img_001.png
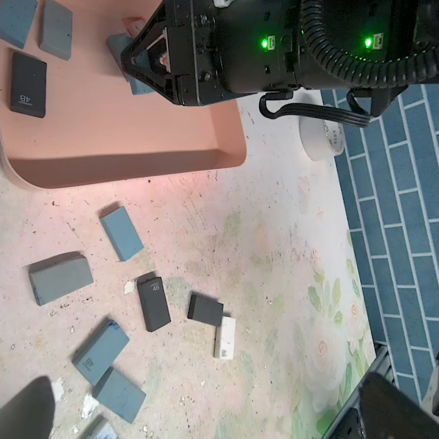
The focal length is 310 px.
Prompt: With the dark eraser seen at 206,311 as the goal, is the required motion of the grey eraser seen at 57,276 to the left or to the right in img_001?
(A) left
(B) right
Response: B

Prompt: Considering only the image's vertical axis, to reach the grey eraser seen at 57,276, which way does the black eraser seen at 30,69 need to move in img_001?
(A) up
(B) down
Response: B

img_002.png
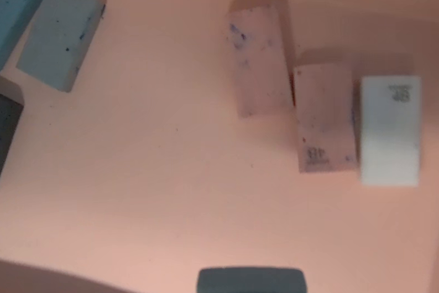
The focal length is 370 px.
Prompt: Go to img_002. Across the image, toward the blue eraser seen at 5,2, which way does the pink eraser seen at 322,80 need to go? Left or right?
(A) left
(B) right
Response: A

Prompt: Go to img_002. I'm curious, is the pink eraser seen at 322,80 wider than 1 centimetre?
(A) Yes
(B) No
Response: A

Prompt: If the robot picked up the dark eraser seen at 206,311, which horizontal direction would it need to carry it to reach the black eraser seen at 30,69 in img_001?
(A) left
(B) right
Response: A

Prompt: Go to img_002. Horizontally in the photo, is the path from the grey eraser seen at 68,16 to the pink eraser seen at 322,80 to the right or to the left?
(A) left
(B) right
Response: B

